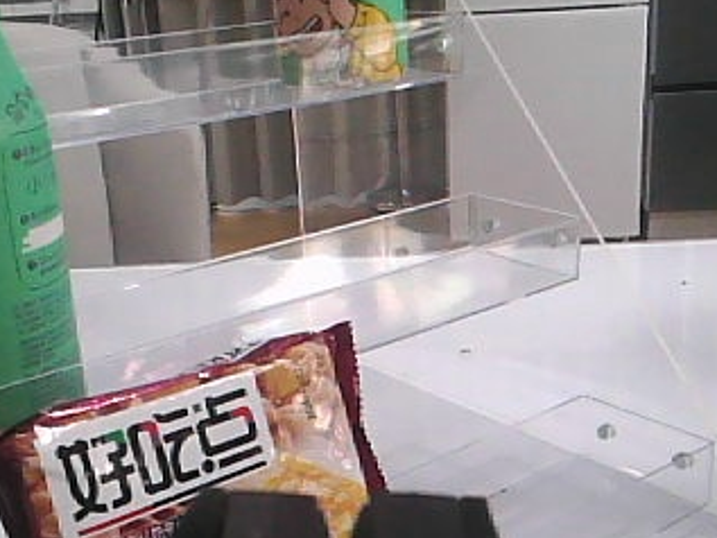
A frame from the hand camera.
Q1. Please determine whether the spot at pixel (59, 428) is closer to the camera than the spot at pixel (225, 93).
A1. yes

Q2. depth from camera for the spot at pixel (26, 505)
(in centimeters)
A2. 33.6 centimetres

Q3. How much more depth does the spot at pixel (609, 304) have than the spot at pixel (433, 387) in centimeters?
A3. 12.4 centimetres

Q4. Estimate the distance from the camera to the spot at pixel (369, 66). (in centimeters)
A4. 53.3 centimetres

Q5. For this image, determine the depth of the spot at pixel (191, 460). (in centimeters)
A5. 36.4 centimetres

